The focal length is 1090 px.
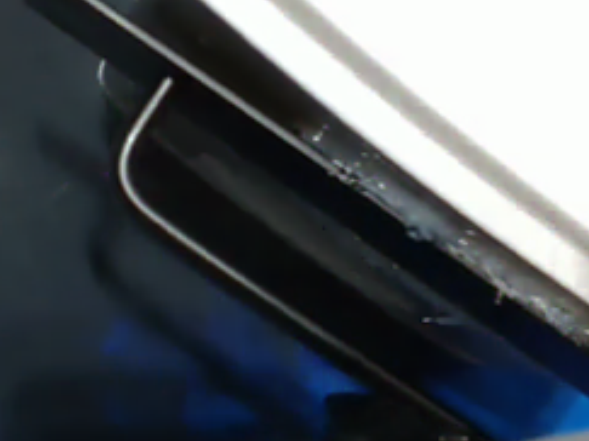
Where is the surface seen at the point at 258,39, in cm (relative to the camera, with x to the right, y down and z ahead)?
(-0.6, -3.0, 18.3)

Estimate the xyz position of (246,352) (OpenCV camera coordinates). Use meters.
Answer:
(-0.017, 0.045, 0.376)

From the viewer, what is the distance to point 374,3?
187 mm

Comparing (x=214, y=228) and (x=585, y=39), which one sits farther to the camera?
(x=214, y=228)

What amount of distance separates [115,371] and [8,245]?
0.055 m

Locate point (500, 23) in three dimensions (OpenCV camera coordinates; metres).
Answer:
(0.035, -0.034, 0.192)

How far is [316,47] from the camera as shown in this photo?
0.185m

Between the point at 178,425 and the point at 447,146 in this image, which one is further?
the point at 178,425

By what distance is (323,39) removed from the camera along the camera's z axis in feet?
0.610

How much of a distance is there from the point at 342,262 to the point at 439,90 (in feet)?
0.661

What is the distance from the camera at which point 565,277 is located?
7.42 inches

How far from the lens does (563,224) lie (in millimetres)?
191

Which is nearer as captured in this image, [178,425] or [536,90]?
[536,90]

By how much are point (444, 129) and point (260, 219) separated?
197 millimetres

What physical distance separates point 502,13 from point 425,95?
0.020 meters

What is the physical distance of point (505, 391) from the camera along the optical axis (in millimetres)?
392

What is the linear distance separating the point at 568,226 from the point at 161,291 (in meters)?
0.201

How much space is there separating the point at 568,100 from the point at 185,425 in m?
0.213

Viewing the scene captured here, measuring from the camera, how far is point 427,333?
1.291 ft

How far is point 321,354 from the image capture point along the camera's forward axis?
38.1 cm

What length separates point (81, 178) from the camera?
362 mm
